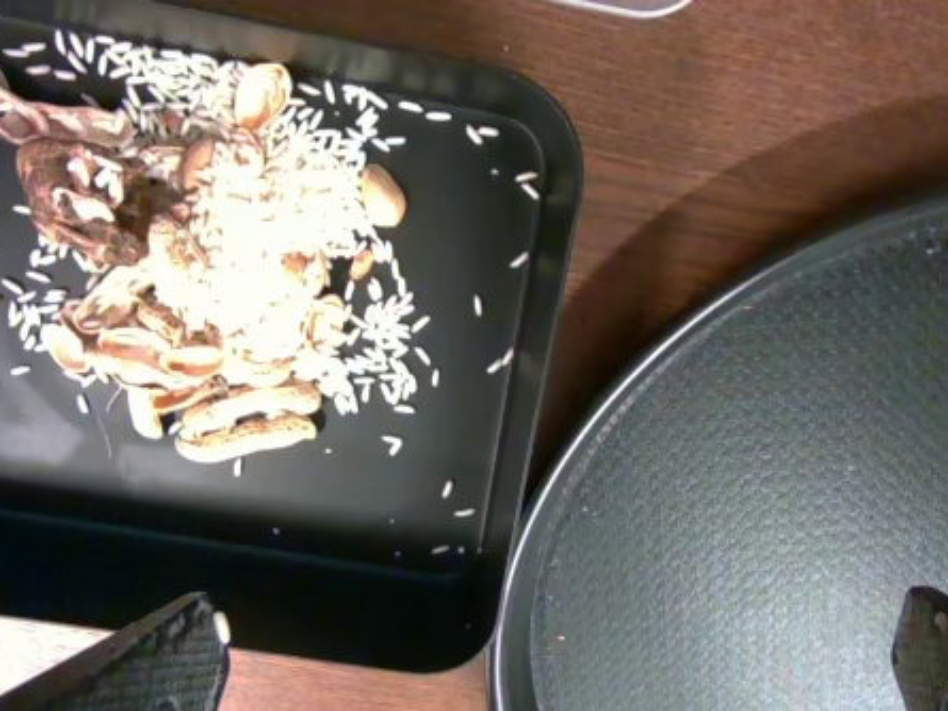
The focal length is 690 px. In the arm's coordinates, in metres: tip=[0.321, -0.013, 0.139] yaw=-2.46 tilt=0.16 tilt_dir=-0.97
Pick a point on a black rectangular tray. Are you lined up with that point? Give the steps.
Black rectangular tray: pixel (331, 552)
Going straight down, the gripper lands at: (558, 354)
Error right in the image ≈ -0.084 m
Error up in the image ≈ -0.077 m
Image right, in the arm's axes = (cos(yaw), sin(yaw)) = (cos(-2.46), sin(-2.46)) = (-0.777, -0.630)
Image up, in the arm's axes = (-sin(yaw), cos(yaw)) = (0.630, -0.777)
Move = error right × image right + error up × image up = -0.084 × (-0.777, -0.630) + (-0.077) × (0.630, -0.777) = (0.017, 0.113) m
Goal = tip + move = (0.321, -0.013) + (0.017, 0.113) = (0.338, 0.100) m
Distance to move = √(0.017² + 0.113²) = 0.114 m
Lined up (within 0.02 m)? 0.114 ≥ 0.02, so no
